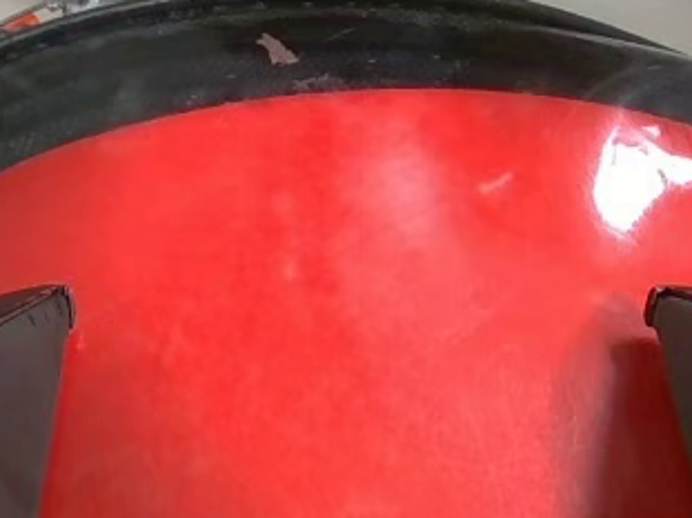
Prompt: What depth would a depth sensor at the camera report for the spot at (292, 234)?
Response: around 11.8 cm

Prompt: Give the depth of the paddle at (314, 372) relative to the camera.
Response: around 10.6 cm

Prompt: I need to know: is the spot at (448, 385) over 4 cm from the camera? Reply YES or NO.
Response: YES

